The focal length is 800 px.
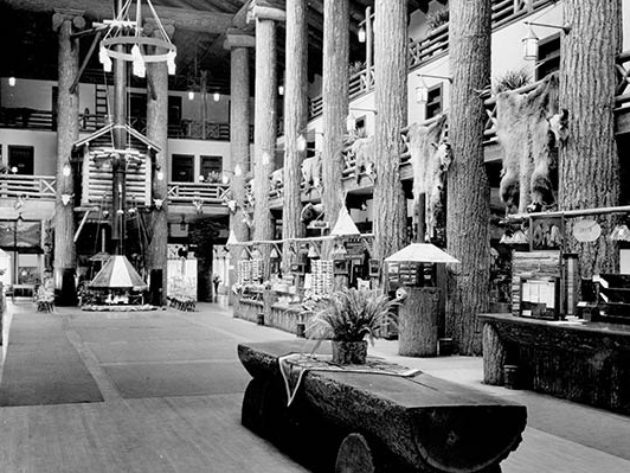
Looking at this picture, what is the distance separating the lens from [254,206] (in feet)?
89.8

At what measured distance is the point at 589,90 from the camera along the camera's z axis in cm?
1048

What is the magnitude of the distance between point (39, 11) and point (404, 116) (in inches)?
673

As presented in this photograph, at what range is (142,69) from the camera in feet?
43.1

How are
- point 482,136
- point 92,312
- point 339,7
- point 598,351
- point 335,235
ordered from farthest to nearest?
point 92,312, point 339,7, point 335,235, point 482,136, point 598,351

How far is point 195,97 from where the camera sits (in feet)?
120

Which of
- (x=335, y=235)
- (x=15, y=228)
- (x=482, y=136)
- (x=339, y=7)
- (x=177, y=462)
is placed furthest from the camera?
(x=15, y=228)

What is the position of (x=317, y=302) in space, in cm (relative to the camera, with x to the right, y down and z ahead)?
(3, 59, 711)

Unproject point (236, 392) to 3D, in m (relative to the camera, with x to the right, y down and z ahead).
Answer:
(-0.95, 1.88, 9.65)

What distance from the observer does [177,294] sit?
27.9 m

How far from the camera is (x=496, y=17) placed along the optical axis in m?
17.7

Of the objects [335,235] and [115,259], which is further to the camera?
[115,259]

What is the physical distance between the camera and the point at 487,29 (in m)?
13.9

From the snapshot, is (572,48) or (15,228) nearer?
(572,48)

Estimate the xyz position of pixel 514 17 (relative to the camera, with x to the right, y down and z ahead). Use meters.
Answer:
(4.27, -4.69, 16.82)

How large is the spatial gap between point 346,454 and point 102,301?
21599 mm

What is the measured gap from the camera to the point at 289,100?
22.7m

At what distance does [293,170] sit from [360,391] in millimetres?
17228

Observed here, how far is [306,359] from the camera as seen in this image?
22.2 feet

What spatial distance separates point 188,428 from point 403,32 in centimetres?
1118

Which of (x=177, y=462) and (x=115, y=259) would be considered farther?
(x=115, y=259)

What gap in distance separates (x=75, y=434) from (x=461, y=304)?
7.80m

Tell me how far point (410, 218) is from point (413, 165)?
3.94 meters
